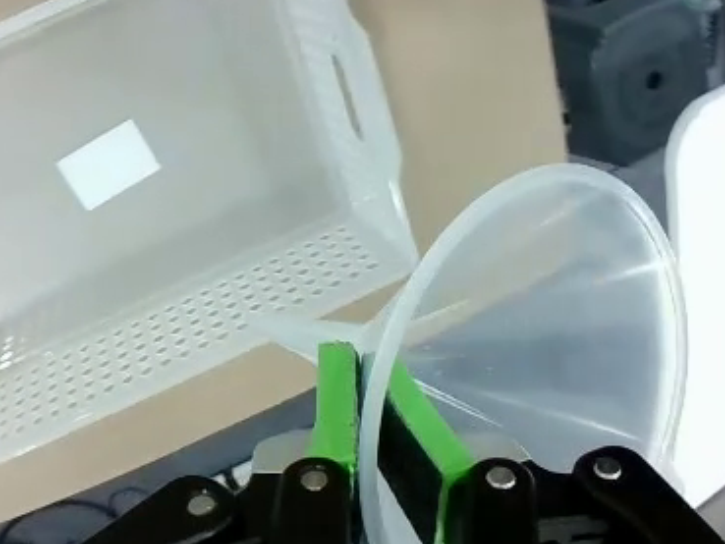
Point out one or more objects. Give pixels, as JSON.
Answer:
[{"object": "clear funnel", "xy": [551, 348]}]

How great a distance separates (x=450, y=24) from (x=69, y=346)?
32.0 centimetres

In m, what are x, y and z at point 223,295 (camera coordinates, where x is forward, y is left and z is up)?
(0.430, 0.085, -0.015)

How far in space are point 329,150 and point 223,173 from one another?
68mm

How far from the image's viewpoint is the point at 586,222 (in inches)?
7.55

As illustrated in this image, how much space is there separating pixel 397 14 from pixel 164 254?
0.682 ft

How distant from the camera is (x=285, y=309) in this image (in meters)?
0.404

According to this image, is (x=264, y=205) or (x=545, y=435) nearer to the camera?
(x=545, y=435)

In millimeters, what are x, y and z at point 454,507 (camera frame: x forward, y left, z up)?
(115, -16, -40)

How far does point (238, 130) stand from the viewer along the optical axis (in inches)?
16.24

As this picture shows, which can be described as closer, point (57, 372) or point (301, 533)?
point (301, 533)

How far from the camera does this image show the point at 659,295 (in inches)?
7.83

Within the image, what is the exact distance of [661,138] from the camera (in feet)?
3.874

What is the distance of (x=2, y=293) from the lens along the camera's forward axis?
0.397 m

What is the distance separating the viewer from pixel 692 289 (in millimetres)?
670

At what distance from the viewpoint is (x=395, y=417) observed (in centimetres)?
13.7

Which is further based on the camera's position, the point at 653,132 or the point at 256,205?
the point at 653,132

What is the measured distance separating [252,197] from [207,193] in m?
0.029
